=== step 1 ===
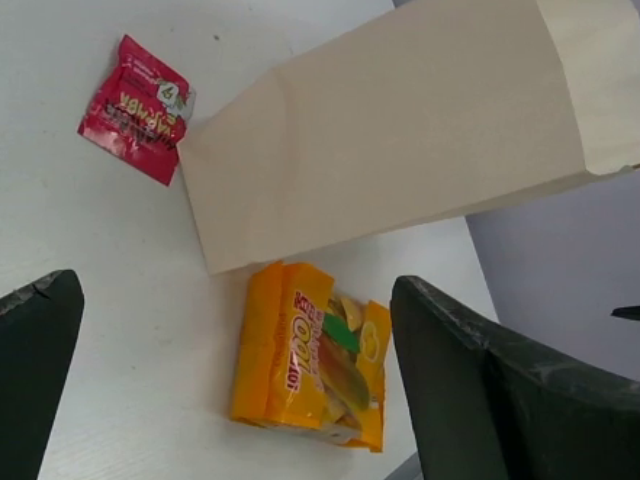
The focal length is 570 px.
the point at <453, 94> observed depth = 13.4 inches.
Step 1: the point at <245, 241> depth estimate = 18.1 inches.
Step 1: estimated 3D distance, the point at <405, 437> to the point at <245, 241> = 12.6 inches.
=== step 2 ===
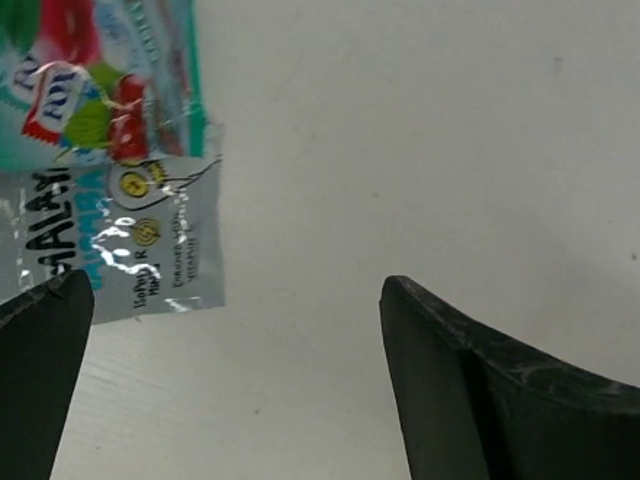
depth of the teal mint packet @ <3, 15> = 7.0 inches.
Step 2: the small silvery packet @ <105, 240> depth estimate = 9.6 inches.
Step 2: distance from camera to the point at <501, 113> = 14.6 inches.
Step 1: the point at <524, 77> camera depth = 12.5 inches.
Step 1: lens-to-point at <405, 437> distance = 25.3 inches.
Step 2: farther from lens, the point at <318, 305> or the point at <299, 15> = The point at <318, 305>.
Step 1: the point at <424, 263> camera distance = 29.6 inches.
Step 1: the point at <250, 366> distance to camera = 18.3 inches.
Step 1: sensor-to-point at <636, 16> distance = 19.2 inches.
